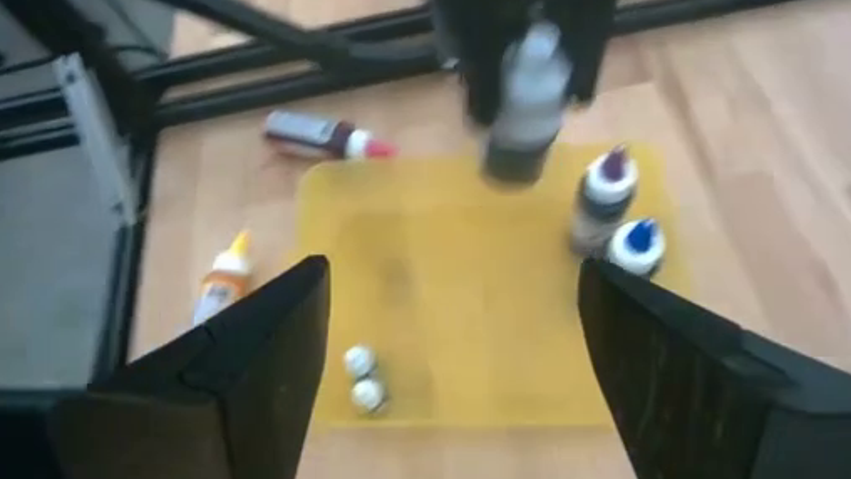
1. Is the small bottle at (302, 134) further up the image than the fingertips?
yes
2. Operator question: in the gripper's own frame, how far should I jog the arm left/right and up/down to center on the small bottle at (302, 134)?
left: 10.2cm, down: 5.7cm
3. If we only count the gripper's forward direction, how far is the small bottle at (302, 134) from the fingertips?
36.4cm
